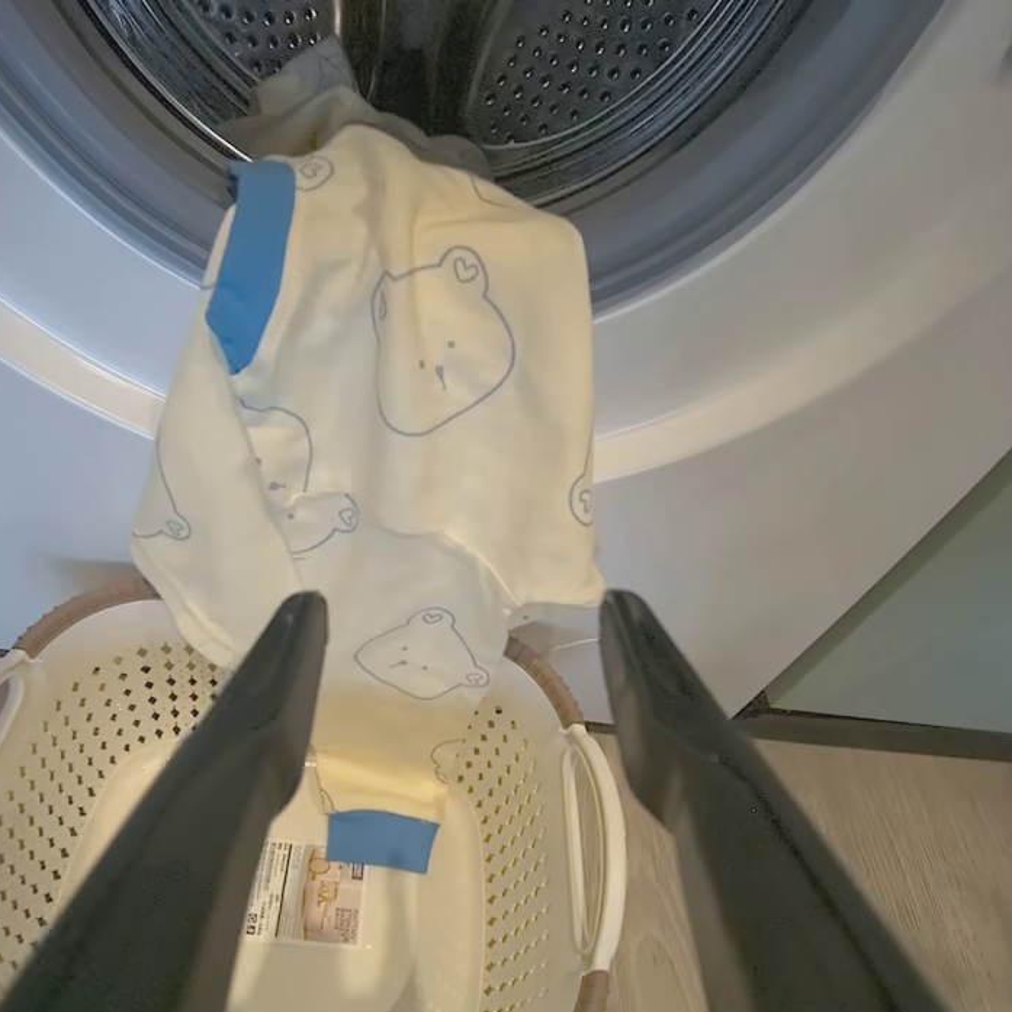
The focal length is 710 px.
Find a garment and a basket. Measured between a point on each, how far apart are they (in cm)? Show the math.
Garment: pixel (373, 430), depth ~ 30.3 cm
Basket: pixel (476, 960), depth ~ 39.0 cm
Gap across the image ~ 28.9 cm
Depth gap = 39.0 - 30.3 = 8.7 cm
Straight-line distance = sqrt(gap across the image**2 + depth gap**2) = sqrt(28.9**2 + 8.7**2) = 30.2 cm
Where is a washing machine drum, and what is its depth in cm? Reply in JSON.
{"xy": [671, 154], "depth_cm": 28.2}
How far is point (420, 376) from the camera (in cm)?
29.0
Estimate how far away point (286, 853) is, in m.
0.428
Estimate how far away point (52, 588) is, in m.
0.410
